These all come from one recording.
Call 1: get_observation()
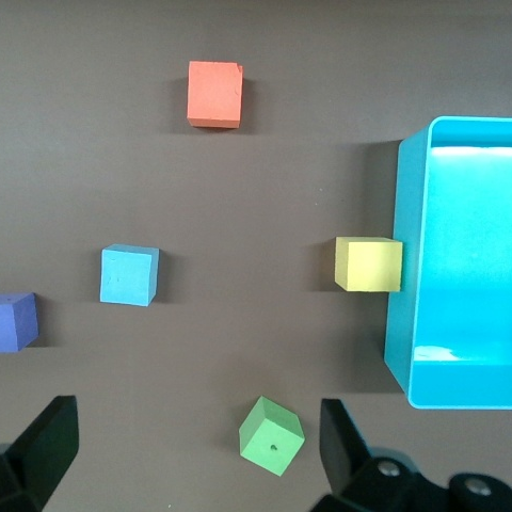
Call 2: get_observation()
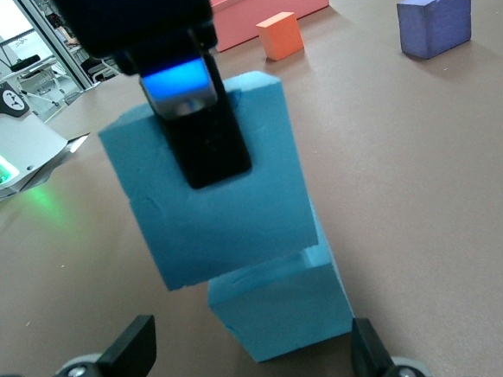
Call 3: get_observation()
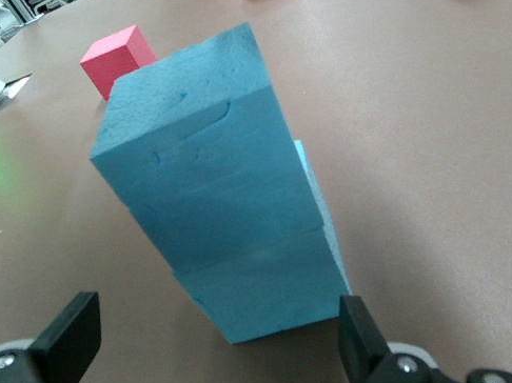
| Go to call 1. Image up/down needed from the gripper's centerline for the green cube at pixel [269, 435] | Down. |
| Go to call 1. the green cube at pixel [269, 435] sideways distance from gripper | Right by 0.065 meters. |
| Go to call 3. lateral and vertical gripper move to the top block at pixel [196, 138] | Left by 0.006 meters and up by 0.069 meters. |
